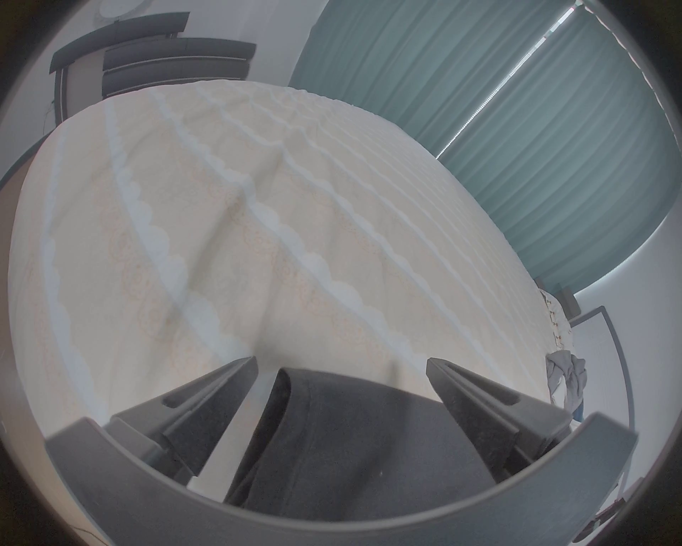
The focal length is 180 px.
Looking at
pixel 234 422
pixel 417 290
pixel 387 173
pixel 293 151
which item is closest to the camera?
pixel 234 422

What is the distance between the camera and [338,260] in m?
0.144

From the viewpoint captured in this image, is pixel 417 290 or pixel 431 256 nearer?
pixel 417 290

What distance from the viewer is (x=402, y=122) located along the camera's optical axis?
44.69 inches

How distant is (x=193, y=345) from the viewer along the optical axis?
7.3cm

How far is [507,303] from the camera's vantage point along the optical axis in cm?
31.9

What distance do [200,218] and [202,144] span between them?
0.366 feet

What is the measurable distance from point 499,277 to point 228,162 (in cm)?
55.8

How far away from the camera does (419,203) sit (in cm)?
30.2

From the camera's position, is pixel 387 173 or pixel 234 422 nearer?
pixel 234 422

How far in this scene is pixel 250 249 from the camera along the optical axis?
0.372ft

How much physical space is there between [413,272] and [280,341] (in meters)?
0.147

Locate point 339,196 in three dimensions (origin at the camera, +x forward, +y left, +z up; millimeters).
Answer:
(190, 0, 82)

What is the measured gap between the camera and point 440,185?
495mm

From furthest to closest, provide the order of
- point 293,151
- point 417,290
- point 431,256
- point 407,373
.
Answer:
point 431,256
point 293,151
point 417,290
point 407,373

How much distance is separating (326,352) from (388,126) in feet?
3.238

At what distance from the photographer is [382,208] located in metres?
0.222

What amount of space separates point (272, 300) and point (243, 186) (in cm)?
10.1

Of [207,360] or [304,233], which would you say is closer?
[207,360]

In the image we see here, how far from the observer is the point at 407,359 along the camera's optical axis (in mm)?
129

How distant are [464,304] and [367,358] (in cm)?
17.6

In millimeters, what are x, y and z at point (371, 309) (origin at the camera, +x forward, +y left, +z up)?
(137, -25, -27)

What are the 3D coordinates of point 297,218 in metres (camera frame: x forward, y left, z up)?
(0.145, 0.034, 0.044)
